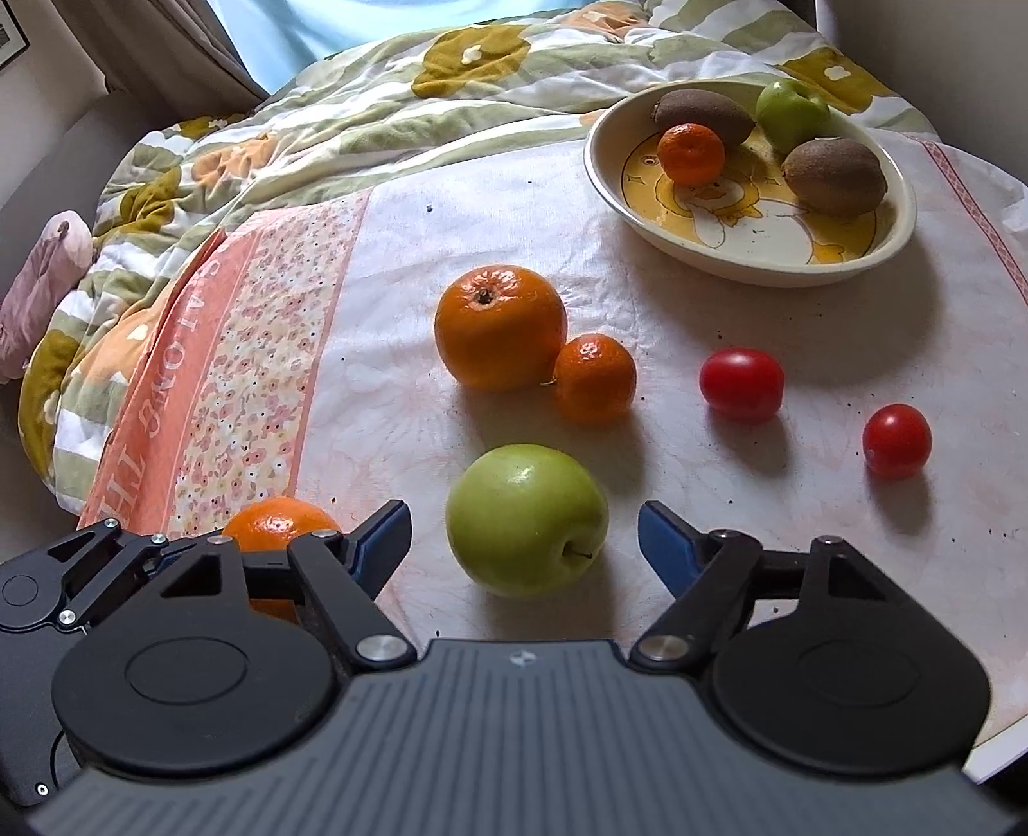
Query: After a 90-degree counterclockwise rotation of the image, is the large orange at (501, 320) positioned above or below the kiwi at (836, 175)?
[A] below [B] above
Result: [A]
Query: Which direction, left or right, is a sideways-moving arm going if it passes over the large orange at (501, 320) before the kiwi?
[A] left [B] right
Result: [B]
